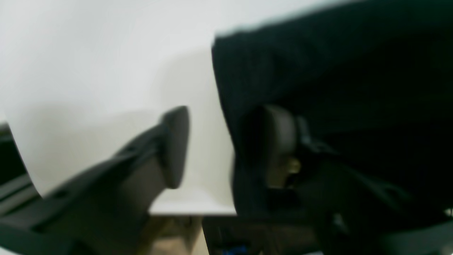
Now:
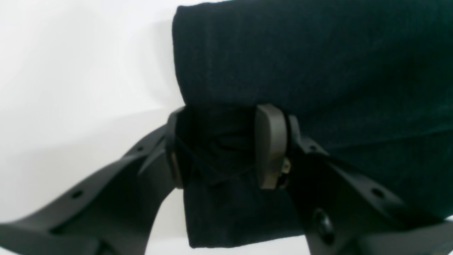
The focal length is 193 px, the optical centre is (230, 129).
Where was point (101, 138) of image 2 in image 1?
[189, 31]
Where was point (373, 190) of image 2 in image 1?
on the gripper
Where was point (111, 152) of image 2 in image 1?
[197, 44]
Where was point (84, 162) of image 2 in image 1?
[174, 56]
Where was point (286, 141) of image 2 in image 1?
on the gripper
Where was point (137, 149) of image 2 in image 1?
on the gripper
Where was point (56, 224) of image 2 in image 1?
on the gripper
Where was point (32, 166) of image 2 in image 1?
[132, 63]
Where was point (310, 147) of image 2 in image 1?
on the gripper
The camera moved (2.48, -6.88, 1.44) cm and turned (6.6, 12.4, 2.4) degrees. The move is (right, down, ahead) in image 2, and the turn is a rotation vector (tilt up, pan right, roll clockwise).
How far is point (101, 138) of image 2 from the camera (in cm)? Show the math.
In image 1: (189, 31)
Lens distortion: small
With the camera's turn undone = (189, 31) rotated by (-6.6, -12.4, -2.4) degrees = (142, 54)
Disparity in y = 54 − 138 = -84 px
Pixels from centre = 54 − 129 = -75 px
Depth = (focal length × move down − pixels from centre × move ahead) / disparity = (193 × (-6.88) − (-75) × 1.44) / (-84) = (-1327.84 − (-108)) / (-84) = -1219.84 / (-84) = 14.5 cm
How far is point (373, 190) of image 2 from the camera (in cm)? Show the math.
In image 1: it moves with the camera, so can't triangulate
Depth by eye ≈ 5.9 cm
